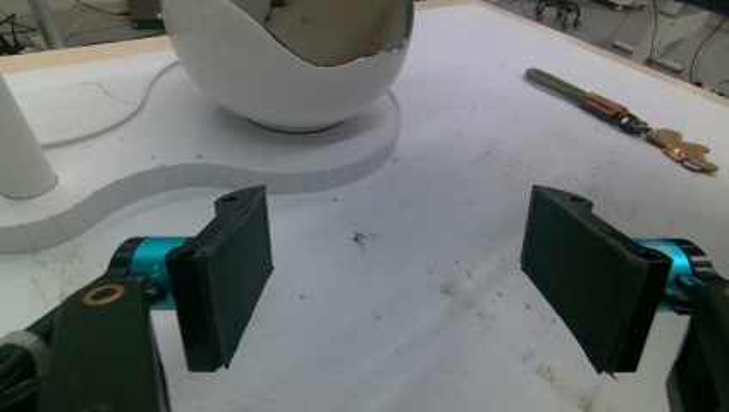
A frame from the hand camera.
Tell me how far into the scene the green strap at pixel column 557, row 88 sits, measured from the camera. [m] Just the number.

0.367

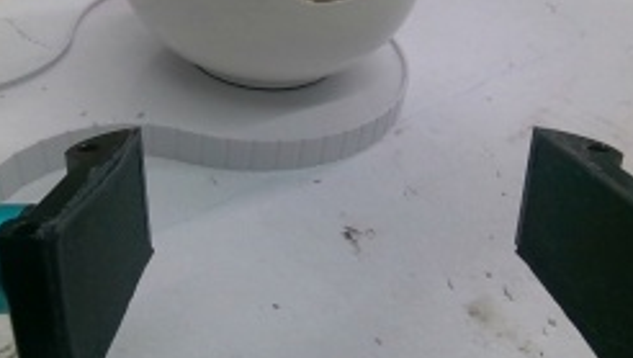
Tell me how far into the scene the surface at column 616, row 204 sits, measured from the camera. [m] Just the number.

0.083

